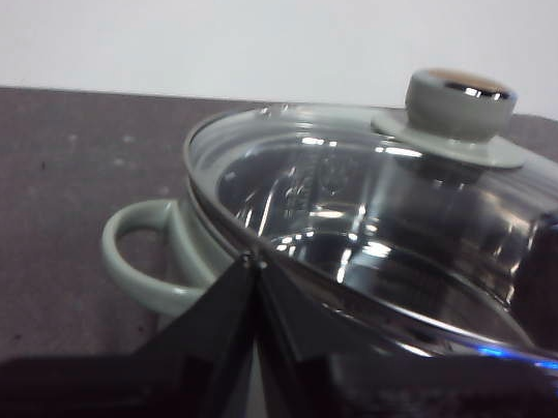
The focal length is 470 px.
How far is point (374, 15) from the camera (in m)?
0.875
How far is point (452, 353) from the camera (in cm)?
14.2
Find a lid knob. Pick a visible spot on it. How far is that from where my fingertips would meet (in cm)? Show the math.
Where the fingertips would meet: at (253, 265), depth ≈ 13.3 cm
Lid knob: at (449, 102), depth ≈ 20.8 cm
Ahead = object depth − fingertip depth = 20.8 − 13.3 = 7.5 cm
Right of the fingertips ≈ 8.6 cm
Down from the fingertips ≈ -5.7 cm
Total distance = √(ahead² + right² + down²) = √(7.5² + 8.6² + (-5.7)²) = 12.8 cm
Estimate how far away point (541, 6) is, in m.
0.988
